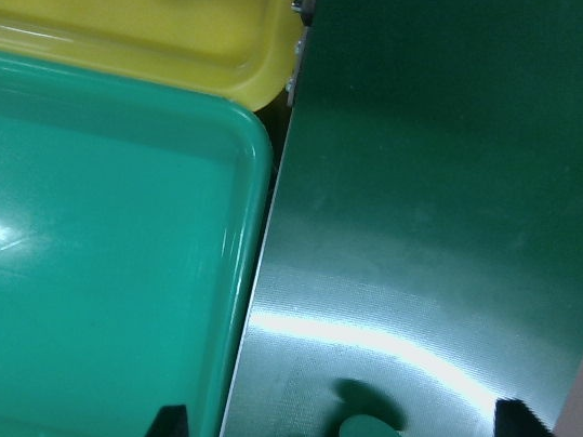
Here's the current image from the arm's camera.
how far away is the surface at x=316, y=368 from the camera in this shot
It's about 23.2 centimeters away.
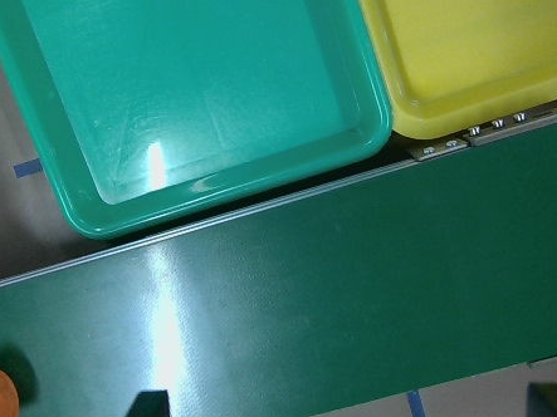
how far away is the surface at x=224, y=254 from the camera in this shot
It's about 39.1 centimeters away.
